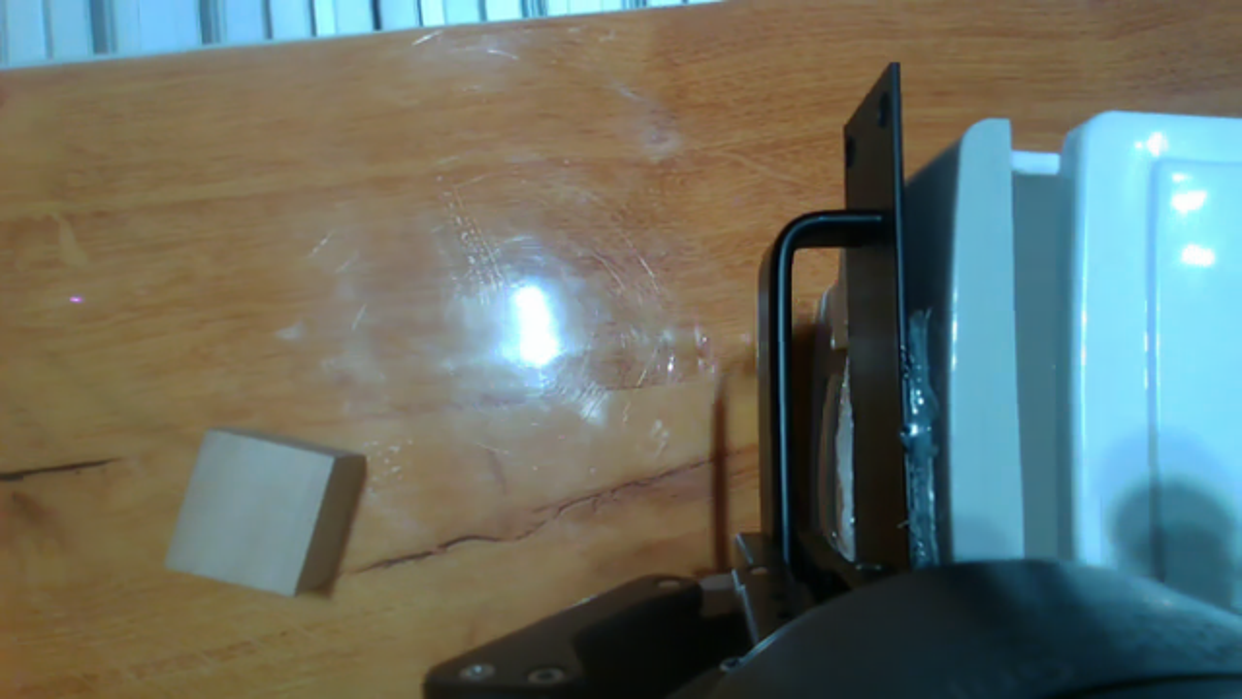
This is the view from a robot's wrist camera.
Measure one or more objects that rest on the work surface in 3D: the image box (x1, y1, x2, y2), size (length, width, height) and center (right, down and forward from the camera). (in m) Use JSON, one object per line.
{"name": "wooden block", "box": [165, 429, 365, 596], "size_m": [0.051, 0.051, 0.051], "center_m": [-0.128, 0.059, 0.333]}

